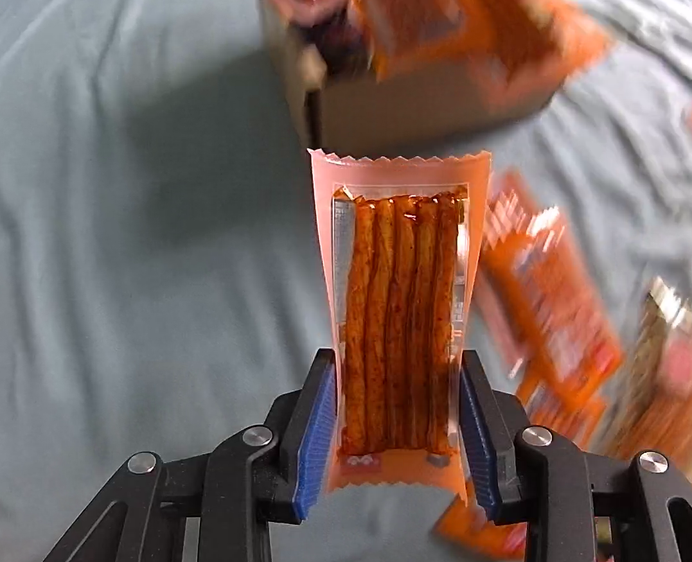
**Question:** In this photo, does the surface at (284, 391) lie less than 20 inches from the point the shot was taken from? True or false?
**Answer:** true

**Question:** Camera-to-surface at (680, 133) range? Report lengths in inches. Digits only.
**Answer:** 10.0

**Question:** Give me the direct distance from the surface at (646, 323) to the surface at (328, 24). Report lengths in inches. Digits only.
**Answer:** 10.8

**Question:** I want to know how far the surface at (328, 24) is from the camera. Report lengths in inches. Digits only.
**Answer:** 7.1

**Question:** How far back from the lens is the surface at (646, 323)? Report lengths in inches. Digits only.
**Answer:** 8.3

